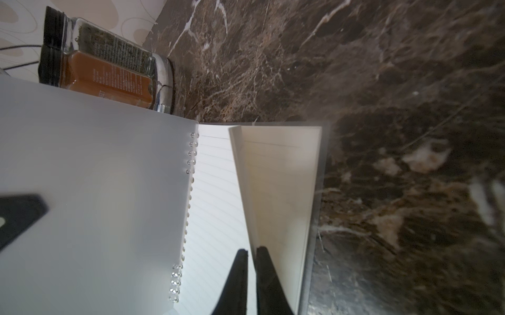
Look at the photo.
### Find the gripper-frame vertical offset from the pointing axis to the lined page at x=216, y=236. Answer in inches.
Down by 2.1 inches

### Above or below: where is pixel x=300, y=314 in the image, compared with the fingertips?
Below

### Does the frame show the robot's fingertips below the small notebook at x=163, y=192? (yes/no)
Yes

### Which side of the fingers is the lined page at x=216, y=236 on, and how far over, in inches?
Left by 1.4 inches

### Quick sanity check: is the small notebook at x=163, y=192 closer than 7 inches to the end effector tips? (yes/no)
Yes

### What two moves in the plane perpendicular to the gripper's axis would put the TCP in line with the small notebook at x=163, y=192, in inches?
Left by 3.5 inches, then down by 0.8 inches

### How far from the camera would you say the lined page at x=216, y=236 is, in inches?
Approx. 6.7 inches

